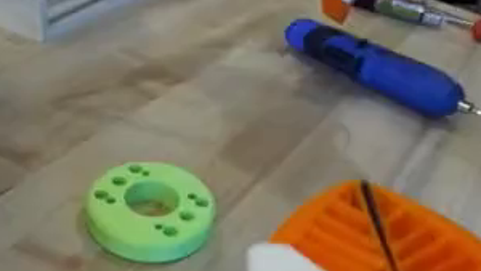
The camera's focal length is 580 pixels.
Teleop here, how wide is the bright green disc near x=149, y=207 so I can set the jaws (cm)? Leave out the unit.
8.6
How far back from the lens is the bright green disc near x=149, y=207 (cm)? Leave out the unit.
41.8
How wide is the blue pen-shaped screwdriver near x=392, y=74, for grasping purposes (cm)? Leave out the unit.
4.2
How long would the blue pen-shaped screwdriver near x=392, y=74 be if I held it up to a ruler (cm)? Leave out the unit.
22.1
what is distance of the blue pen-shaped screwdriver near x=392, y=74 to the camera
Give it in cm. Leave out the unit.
59.0
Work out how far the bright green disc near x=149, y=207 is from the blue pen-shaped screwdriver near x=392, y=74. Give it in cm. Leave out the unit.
30.9
